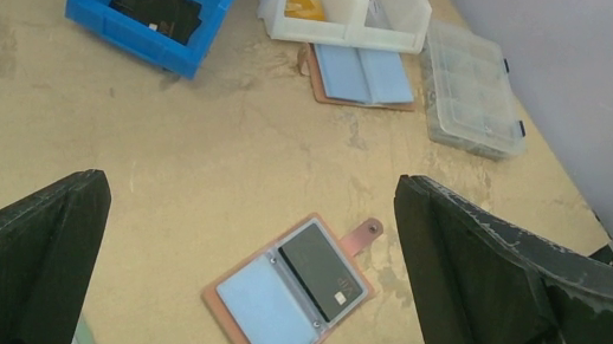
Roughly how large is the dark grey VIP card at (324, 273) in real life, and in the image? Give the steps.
Real span ≈ 8.5 cm
Edges: (297, 234), (346, 306)
Apparent span = √((346 - 297)² + (306 - 234)²) = 87 px
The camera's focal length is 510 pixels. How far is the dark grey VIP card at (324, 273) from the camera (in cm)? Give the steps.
Distance from the camera = focal length · real span / apparent span = 510 · 8.5 / 87 = 49.8 cm
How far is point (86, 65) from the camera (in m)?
0.549
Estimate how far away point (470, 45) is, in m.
0.780
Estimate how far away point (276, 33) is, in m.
0.640
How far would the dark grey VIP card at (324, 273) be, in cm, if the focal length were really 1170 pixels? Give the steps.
Distance from the camera = focal length · real span / apparent span = 1170 · 8.5 / 87 = 114.3 cm
